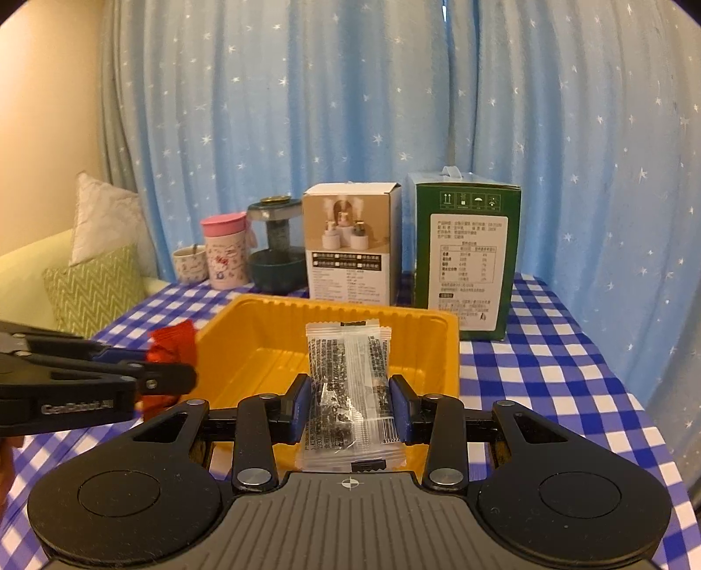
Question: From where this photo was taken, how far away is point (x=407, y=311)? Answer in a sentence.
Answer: The estimated depth of point (x=407, y=311) from the camera is 353 mm.

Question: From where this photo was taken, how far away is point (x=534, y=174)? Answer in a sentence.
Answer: The estimated depth of point (x=534, y=174) from the camera is 555 mm.

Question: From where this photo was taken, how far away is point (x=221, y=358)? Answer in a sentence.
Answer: The estimated depth of point (x=221, y=358) from the camera is 355 mm.

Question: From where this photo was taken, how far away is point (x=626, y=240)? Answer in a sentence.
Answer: The estimated depth of point (x=626, y=240) from the camera is 506 mm.

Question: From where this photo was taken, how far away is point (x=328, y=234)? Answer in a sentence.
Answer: The estimated depth of point (x=328, y=234) from the camera is 485 mm.

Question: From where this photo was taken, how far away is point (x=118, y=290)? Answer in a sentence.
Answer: The estimated depth of point (x=118, y=290) from the camera is 1010 mm.

